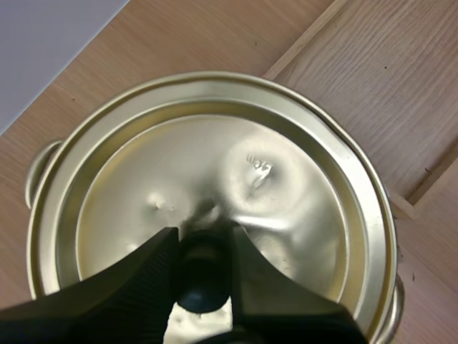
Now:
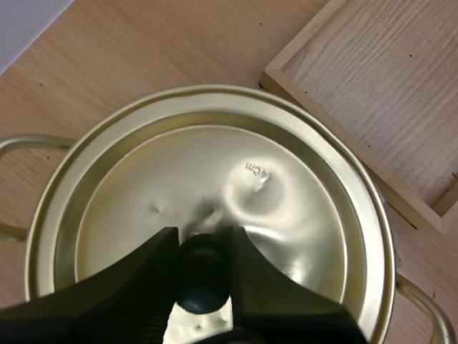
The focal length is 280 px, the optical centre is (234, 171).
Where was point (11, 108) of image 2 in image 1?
[49, 119]
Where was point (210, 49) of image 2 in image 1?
[213, 66]
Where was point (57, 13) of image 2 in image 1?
[87, 41]
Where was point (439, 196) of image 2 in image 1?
[413, 189]
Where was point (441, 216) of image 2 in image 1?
[413, 205]
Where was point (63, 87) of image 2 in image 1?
[91, 101]
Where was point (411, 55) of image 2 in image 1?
[385, 67]
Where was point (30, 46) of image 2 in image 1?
[65, 68]
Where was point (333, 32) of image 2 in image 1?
[317, 49]
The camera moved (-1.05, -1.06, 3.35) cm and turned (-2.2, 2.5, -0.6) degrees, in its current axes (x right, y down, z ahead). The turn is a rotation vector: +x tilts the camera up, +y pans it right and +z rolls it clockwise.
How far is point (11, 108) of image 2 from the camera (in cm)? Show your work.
Same point in image 1: (49, 119)
Lens distortion: small
With the camera's turn undone = (49, 119) rotated by (2.2, -2.5, 0.6) degrees = (30, 104)
Disparity in x = 30 - 11 = 19 px
Pixels from centre = 30 - 234 = -204 px
Depth = (focal length × move right - pixels from centre × move ahead) / disparity = (280 × (-1.05) - (-204) × 3.35) / 19 = (-294 - (-683.4)) / 19 = 389.4 / 19 = 20.5 cm
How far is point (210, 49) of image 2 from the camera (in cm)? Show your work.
Same point in image 1: (213, 66)
Lens distortion: small
With the camera's turn undone = (213, 66) rotated by (2.2, -2.5, 0.6) degrees = (201, 53)
Disparity in x = 201 - 210 = -9 px, too small to triangulate
Depth by eye ≈ 20.9 cm
